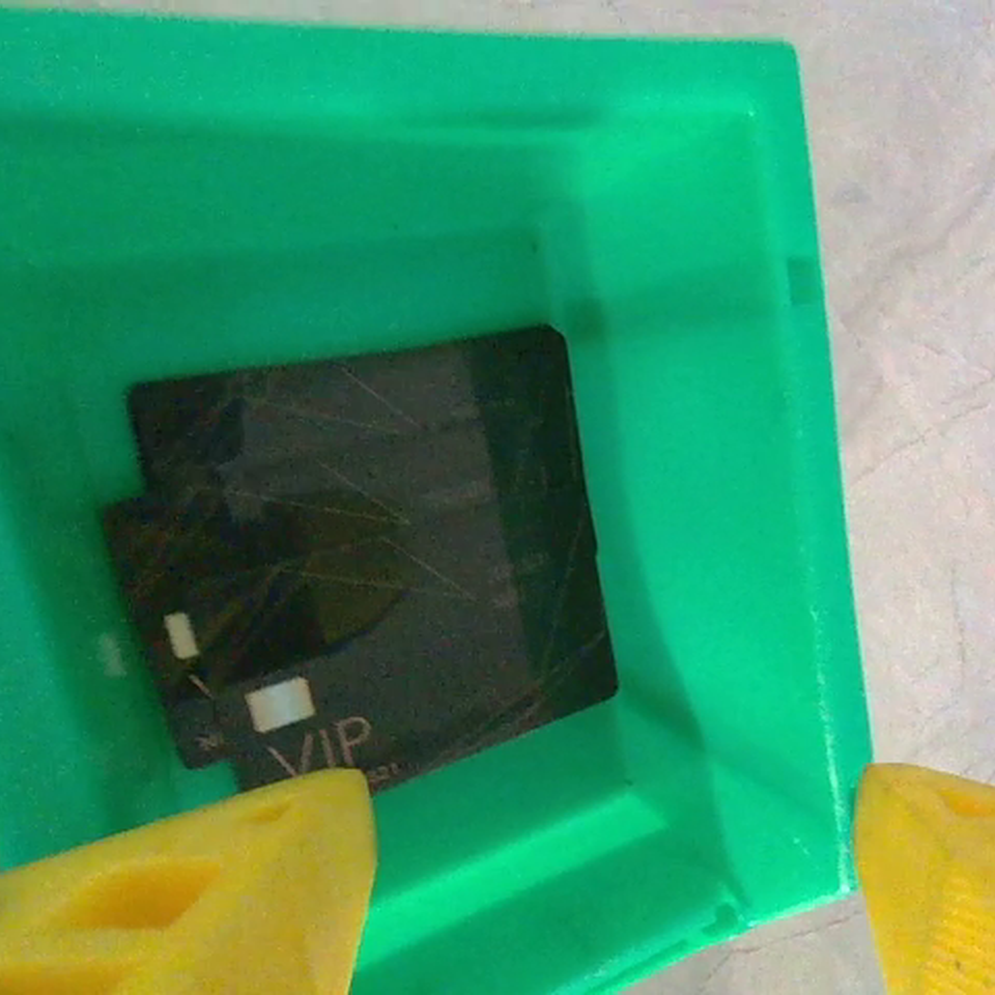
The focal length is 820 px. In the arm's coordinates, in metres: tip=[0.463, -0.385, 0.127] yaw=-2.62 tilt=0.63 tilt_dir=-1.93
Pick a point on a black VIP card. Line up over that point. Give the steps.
Black VIP card: at (353, 554)
Spot straight below the gripper: (401, 643)
Error right in the image ~ -0.010 m
Error up in the image ~ 0.019 m
Image right, in the arm's axes = (cos(yaw), sin(yaw)) = (cos(-2.62), sin(-2.62)) = (-0.867, -0.498)
Image up, in the arm's axes = (-sin(yaw), cos(yaw)) = (0.498, -0.867)
Move = error right * image right + error up * image up = -0.010 * (-0.867, -0.498) + 0.019 * (0.498, -0.867) = (0.018, -0.011) m
Goal = tip + move = (0.463, -0.385) + (0.018, -0.011) = (0.481, -0.396) m
Distance to move = sqrt(0.018**2 + (-0.011)**2) = 0.021 m
Lined up to begin with (within 0.02 m)? 0.021 >= 0.02, so no
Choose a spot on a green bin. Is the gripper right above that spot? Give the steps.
Green bin: at (620, 817)
Spot straight below the gripper: (401, 643)
Error right in the image ~ 0.050 m
Error up in the image ~ -0.049 m
Image right, in the arm's axes = (cos(yaw), sin(yaw)) = (cos(-2.62), sin(-2.62)) = (-0.867, -0.498)
Image up, in the arm's axes = (-sin(yaw), cos(yaw)) = (0.498, -0.867)
Move = error right * image right + error up * image up = 0.050 * (-0.867, -0.498) + (-0.049) * (0.498, -0.867) = (-0.068, 0.018) m
Goal = tip + move = (0.463, -0.385) + (-0.068, 0.018) = (0.395, -0.367) m
Distance to move = sqrt((-0.068)**2 + 0.018**2) = 0.070 m
Lined up (within 0.02 m)? 0.070 >= 0.02, so no
